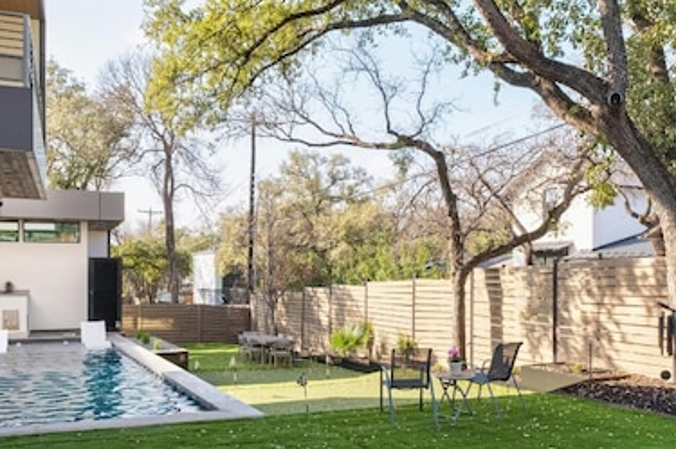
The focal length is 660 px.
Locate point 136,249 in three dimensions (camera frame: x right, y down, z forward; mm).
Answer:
(-7920, 995, 25410)

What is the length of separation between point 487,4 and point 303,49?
4787mm

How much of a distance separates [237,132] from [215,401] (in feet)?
32.3

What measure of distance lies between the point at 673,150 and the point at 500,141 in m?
7.26

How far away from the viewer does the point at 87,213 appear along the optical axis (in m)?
18.1

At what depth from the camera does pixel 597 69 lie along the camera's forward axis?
9.49 m

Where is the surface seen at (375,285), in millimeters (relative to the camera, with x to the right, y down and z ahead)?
(908, 1520, 16405)

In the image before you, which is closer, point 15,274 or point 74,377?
point 74,377

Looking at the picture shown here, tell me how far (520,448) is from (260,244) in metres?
20.6

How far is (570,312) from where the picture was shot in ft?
35.4

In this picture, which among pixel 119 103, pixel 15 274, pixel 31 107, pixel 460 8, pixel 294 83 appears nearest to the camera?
pixel 31 107

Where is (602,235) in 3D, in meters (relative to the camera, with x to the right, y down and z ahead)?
(9.18, 0.40, 23.78)

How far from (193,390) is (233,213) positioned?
19743 millimetres

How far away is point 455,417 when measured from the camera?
7040 millimetres

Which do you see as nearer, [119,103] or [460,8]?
[460,8]

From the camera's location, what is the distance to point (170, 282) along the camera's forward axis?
25.7 meters

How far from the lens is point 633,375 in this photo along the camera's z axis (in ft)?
31.4

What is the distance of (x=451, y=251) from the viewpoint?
1308 cm

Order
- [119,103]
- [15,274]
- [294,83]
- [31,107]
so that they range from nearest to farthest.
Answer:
1. [31,107]
2. [294,83]
3. [15,274]
4. [119,103]

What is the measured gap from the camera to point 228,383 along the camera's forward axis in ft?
46.5

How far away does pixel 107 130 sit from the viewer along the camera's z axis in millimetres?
24447

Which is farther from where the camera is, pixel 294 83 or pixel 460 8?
pixel 294 83

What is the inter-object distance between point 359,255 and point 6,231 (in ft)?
38.1
